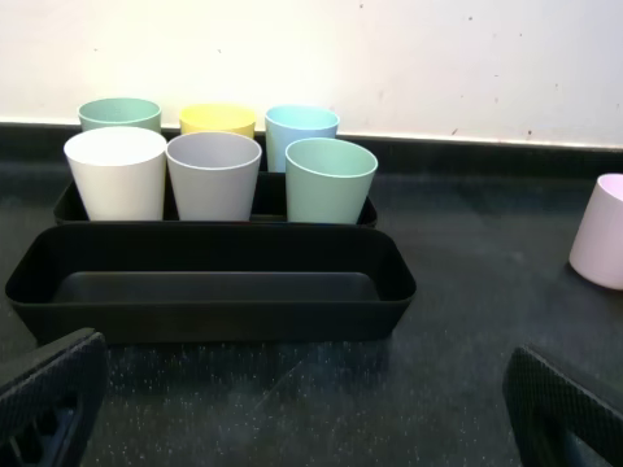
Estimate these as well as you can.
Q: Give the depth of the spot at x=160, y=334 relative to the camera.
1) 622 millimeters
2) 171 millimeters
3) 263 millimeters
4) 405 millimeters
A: 3) 263 millimeters
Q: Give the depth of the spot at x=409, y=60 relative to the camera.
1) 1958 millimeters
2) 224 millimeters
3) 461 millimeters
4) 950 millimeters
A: 3) 461 millimeters
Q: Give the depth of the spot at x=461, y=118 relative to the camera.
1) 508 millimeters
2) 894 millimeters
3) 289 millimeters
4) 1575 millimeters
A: 1) 508 millimeters
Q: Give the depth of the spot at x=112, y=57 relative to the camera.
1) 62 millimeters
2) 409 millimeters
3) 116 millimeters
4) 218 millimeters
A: 2) 409 millimeters
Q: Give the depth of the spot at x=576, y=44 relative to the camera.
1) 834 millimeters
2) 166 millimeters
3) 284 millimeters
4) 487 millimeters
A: 4) 487 millimeters
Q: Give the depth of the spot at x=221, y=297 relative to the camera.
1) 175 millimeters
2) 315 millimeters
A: 2) 315 millimeters
